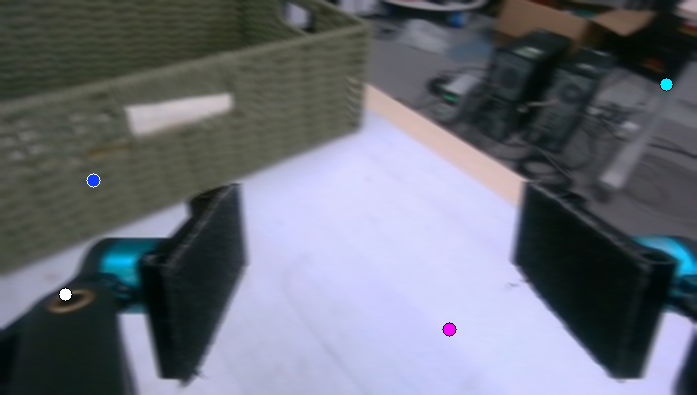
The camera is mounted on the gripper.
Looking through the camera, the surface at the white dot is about 6.0 centimetres away.
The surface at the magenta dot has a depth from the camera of 27.3 centimetres.
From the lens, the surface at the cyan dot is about 218.4 centimetres away.
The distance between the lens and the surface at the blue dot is 27.7 centimetres.
